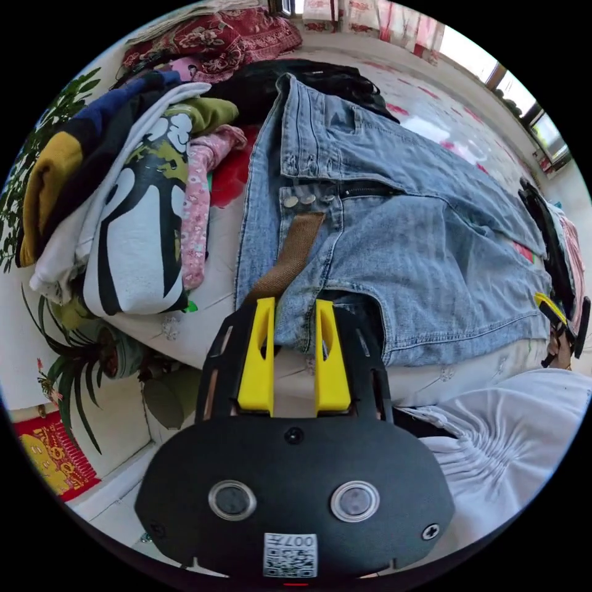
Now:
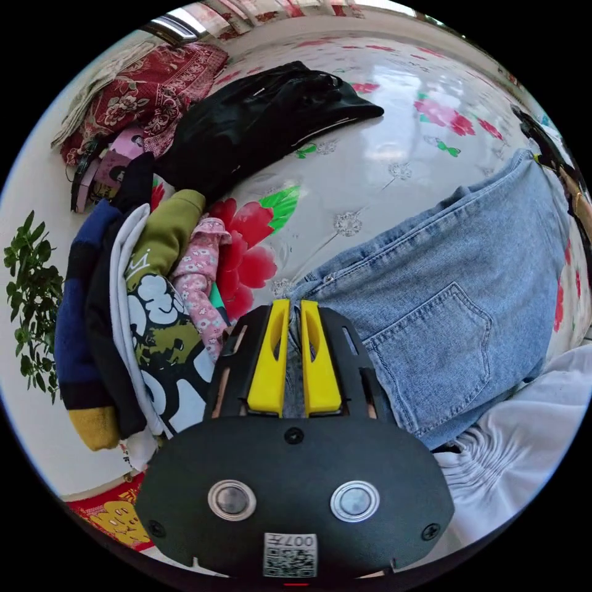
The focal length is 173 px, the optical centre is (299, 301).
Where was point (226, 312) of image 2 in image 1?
[212, 194]
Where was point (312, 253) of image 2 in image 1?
hidden
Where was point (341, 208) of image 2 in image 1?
hidden
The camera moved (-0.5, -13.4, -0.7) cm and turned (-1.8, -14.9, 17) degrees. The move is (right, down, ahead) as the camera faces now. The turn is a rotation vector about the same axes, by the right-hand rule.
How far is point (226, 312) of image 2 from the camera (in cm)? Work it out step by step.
Match in image 1: (212, 194)
Lens distortion: too large to triangulate
Depth by eye: about 22.6 cm
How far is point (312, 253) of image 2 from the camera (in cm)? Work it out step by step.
Match in image 1: hidden, so can't triangulate
Depth by eye: about 20.2 cm
